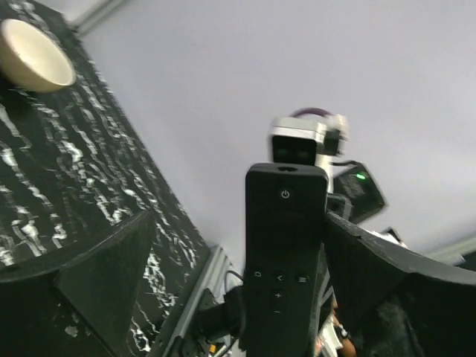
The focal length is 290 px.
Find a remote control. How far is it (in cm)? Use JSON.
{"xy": [286, 253], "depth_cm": 14.9}
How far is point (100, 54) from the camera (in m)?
0.799
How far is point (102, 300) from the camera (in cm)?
9.6
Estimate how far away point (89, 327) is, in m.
0.088
